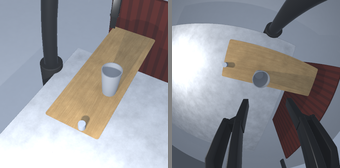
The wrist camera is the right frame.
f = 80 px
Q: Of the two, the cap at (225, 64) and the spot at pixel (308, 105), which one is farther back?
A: The spot at pixel (308, 105).
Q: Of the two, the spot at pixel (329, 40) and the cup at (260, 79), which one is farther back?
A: The spot at pixel (329, 40).
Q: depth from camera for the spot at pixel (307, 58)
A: 103.8 centimeters.
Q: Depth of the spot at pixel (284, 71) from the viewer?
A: 43.9 centimeters.
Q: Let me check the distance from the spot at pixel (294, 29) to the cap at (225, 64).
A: 109.5 centimeters.
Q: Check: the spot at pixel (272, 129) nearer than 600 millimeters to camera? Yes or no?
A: No.
